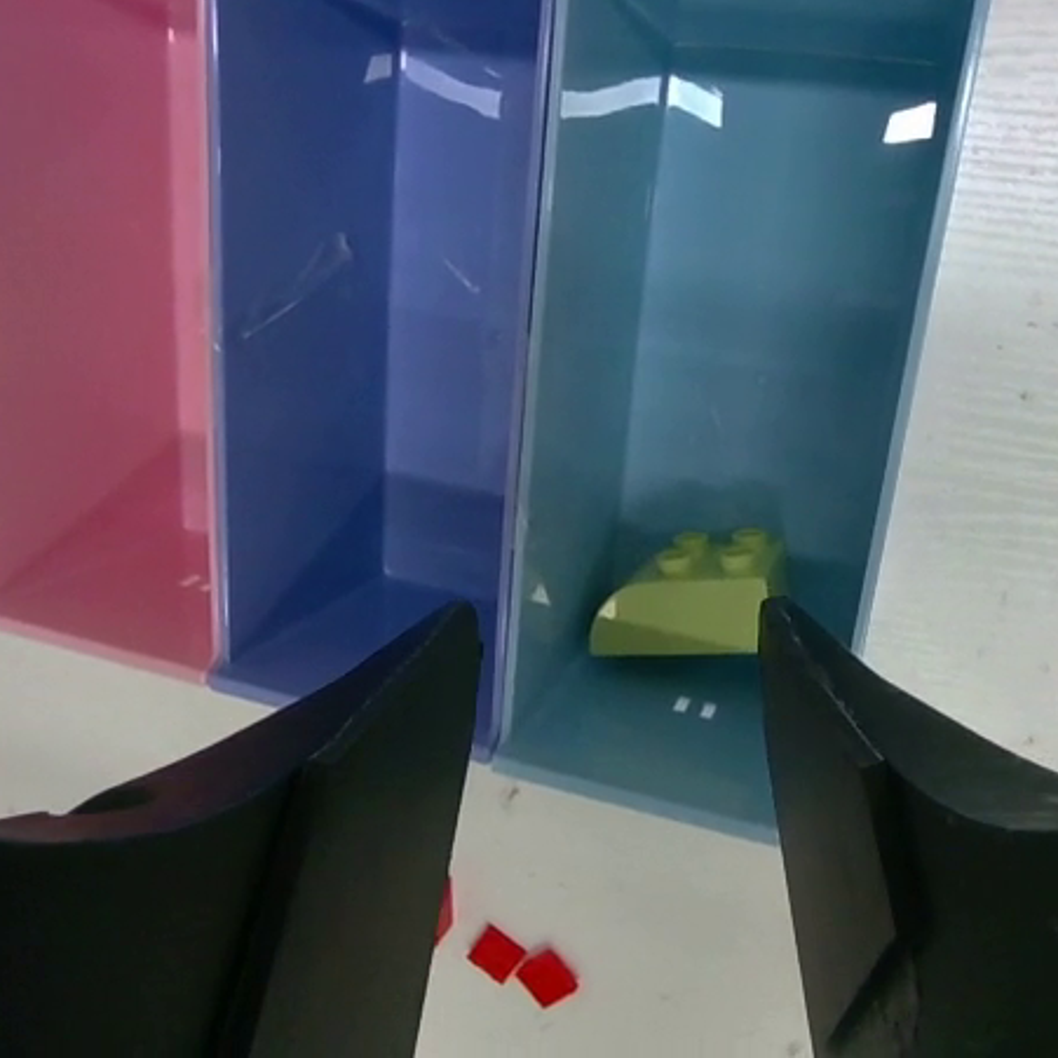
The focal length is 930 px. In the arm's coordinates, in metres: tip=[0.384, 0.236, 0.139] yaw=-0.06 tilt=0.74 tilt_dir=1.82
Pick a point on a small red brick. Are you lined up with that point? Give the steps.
Small red brick: at (547, 977)
Where the gripper would land, going straight down: (737, 505)
Gap right in the image ≈ -0.066 m
Gap up in the image ≈ -0.165 m
Image right, in the arm's axes = (cos(yaw), sin(yaw)) = (cos(-0.06), sin(-0.06)) = (0.998, -0.060)
Image up, in the arm's axes = (-sin(yaw), cos(yaw)) = (0.060, 0.998)
Move = gap right × image right + gap up × image up = -0.066 × (0.998, -0.060) + (-0.165) × (0.060, 0.998) = (-0.076, -0.161) m
New position = tip + move = (0.384, 0.236) + (-0.076, -0.161) = (0.308, 0.075) m
Length of the move = √((-0.076)² + (-0.161)²) = 0.178 m
Lined up (within 0.02 m)? 0.178 ≥ 0.02, so no
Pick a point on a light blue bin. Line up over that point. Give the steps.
Light blue bin: at (756, 130)
Where the gripper would land, going straight down: (737, 505)
Gap right in the image ≈ 0.005 m
Gap up in the image ≈ 0.093 m
Image right, in the arm's axes = (cos(yaw), sin(yaw)) = (cos(-0.06), sin(-0.06)) = (0.998, -0.060)
Image up, in the arm's axes = (-sin(yaw), cos(yaw)) = (0.060, 0.998)
Move = gap right × image right + gap up × image up = 0.005 × (0.998, -0.060) + 0.093 × (0.060, 0.998) = (0.011, 0.093) m
New position = tip + move = (0.384, 0.236) + (0.011, 0.093) = (0.395, 0.329) m
Length of the move = √(0.011² + 0.093²) = 0.094 m
Lined up to begin with (within 0.02 m)? 0.094 ≥ 0.02, so no
